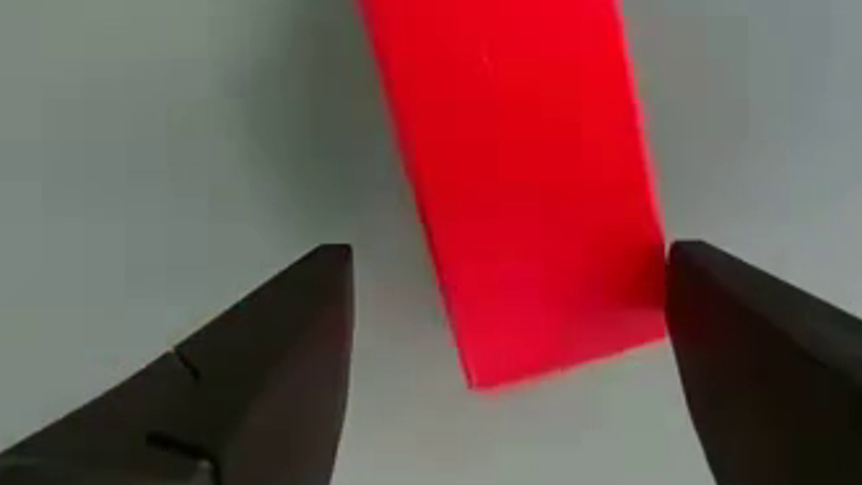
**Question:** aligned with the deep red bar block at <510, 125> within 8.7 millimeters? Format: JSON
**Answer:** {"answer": false}

